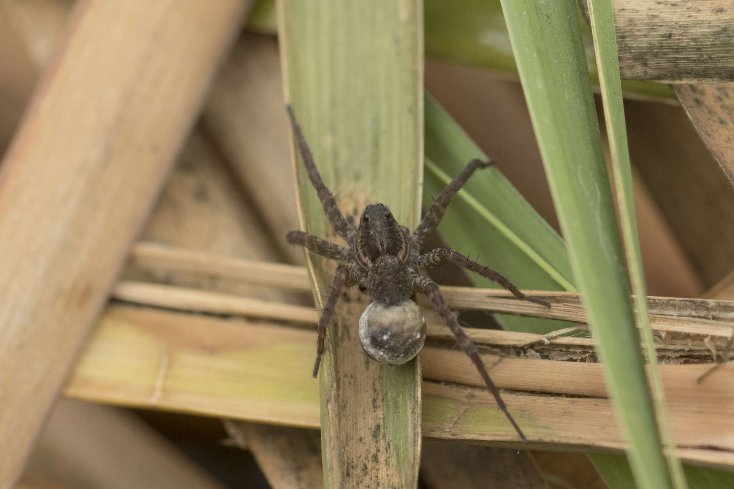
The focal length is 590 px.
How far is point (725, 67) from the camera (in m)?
0.029
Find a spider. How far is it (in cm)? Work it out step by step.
Position in the image: (392, 273)
Edges: (289, 105), (524, 440)
Apparent size = √((524 - 289)² + (440 - 105)²) = 409 px
Physical size ≈ 2.4 cm
Distance from the camera = focal length · physical size / apparent size = 590 · 2.4 / 409 = 3.5 cm
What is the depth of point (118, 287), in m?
0.038
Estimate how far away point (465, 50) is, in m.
0.038
